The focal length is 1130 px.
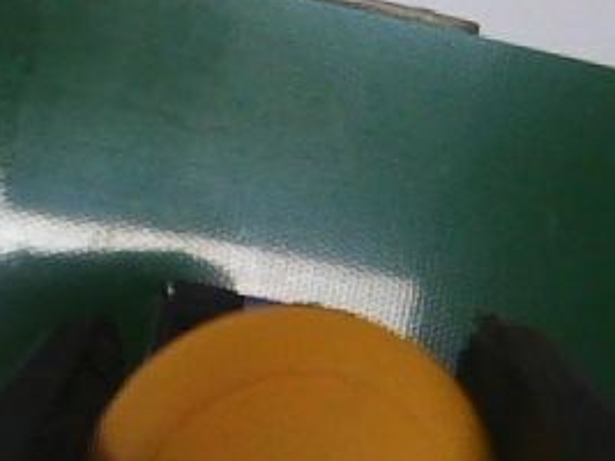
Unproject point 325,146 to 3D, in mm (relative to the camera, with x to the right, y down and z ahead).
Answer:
(3, -13, 176)

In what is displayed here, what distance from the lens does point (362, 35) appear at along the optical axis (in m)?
0.178

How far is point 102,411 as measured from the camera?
12.5cm

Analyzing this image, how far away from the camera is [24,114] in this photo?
0.169 meters

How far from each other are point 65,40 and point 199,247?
3.8 centimetres

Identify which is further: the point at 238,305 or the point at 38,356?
the point at 238,305

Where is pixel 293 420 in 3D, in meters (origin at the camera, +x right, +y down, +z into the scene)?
(-0.001, 0.018, 0.108)

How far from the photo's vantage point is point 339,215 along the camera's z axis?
0.176 meters

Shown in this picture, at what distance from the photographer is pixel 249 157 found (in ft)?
0.572

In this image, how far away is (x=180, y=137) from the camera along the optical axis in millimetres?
173

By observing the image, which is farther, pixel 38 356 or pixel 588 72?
pixel 588 72

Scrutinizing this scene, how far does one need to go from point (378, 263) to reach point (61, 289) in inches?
1.91

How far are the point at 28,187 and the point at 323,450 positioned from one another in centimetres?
8.0

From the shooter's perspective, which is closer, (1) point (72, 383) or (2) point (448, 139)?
(1) point (72, 383)

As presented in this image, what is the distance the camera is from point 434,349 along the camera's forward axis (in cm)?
17.7

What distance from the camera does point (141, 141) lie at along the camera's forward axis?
17.2 centimetres

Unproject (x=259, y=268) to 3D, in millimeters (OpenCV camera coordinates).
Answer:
(-7, 6, 173)

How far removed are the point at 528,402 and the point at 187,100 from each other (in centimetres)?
8.4

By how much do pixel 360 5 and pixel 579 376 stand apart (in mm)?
86

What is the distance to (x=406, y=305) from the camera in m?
0.176

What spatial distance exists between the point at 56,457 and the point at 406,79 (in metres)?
0.095
